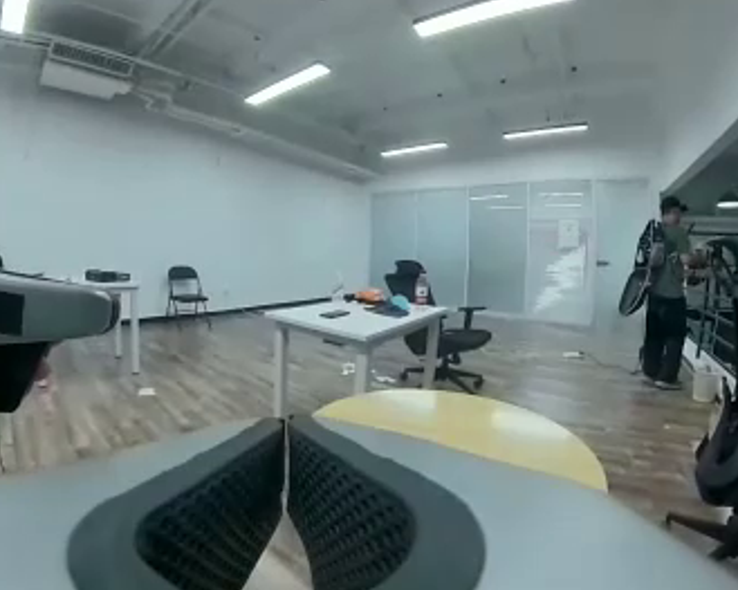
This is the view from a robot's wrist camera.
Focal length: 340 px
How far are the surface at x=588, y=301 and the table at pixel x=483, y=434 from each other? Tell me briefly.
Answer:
5.82 metres or so.
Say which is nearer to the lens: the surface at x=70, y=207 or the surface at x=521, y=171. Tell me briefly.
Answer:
The surface at x=70, y=207 sits closer.
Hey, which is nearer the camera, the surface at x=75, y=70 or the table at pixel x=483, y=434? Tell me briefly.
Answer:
Should be the table at pixel x=483, y=434.
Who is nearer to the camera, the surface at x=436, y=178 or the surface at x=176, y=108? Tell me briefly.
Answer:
I'd say the surface at x=176, y=108.
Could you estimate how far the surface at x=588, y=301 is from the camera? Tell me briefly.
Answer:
Around 5.45 metres.
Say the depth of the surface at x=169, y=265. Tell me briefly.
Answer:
4.01 metres, roughly.
